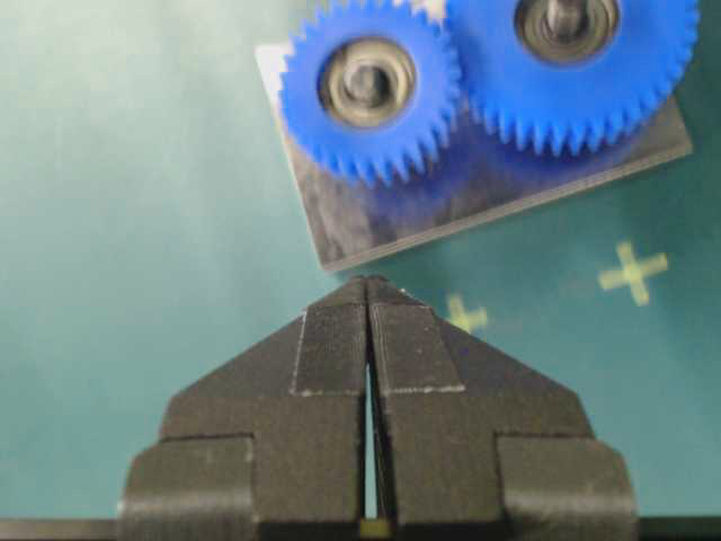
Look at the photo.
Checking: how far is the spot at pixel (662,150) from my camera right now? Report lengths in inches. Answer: around 10.7 inches
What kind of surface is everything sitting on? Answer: a flat green-teal surface, like a work mat
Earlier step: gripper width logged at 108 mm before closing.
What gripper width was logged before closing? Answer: 108 mm
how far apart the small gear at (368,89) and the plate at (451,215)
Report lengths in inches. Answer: around 2.6 inches
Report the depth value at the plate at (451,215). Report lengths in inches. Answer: around 11.4 inches
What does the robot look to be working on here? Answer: It looks like a gear assembly or handling task, with the gripper close to a base that holds meshing gears.
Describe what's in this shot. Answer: A closed dark two-jaw gripper points at a flat metallic plate carrying two blue toothed gears, with yellow cross marks on the green surface nearby.
